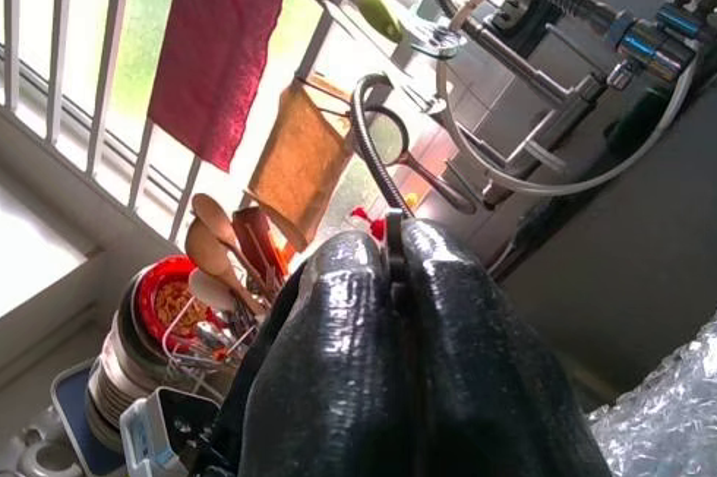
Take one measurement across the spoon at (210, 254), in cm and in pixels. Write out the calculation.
Physical size ≈ 12.9 cm
Edges: (187, 231), (251, 294)
Size in the image = sqrt((251 - 187)^2 + (294 - 231)^2) = 90 px
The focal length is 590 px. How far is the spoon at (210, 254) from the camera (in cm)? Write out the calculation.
Depth = focal length * physical size / size in the image = 590 * 12.9 / 90 = 84.6 cm
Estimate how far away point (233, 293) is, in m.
0.86
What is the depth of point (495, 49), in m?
0.57
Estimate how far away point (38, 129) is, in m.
1.04
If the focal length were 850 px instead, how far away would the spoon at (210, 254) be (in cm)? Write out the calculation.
Depth = focal length * physical size / size in the image = 850 * 12.9 / 90 = 121.8 cm
